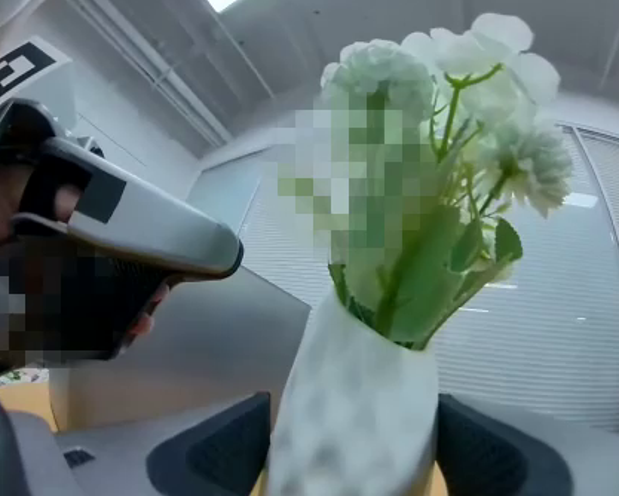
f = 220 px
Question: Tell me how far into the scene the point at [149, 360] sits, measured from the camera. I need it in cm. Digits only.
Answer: 18.9

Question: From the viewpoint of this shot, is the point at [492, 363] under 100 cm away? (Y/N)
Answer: Y

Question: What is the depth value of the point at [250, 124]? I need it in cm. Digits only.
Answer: 248.8

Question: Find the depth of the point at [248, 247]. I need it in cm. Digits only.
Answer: 146.5

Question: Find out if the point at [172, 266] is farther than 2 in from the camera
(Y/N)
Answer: Y

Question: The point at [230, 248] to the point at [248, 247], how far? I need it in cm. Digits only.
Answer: 139.6

